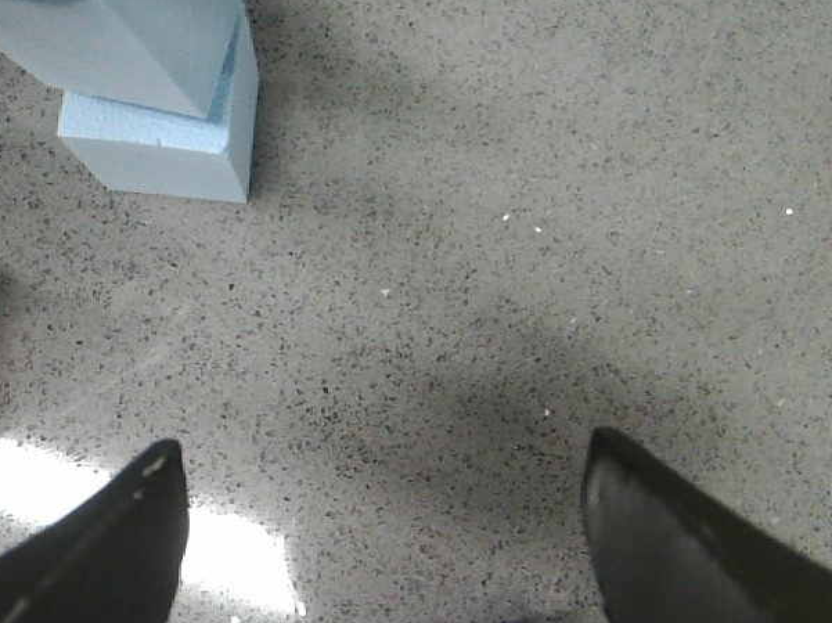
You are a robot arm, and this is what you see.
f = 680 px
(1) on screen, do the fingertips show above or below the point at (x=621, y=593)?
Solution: Above
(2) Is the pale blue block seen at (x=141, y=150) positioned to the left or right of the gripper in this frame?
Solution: Left
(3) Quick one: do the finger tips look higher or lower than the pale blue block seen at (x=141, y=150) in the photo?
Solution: Lower
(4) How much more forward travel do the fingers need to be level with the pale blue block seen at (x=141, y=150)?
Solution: 15.1 centimetres
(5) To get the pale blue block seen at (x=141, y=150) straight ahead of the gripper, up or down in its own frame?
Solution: Up
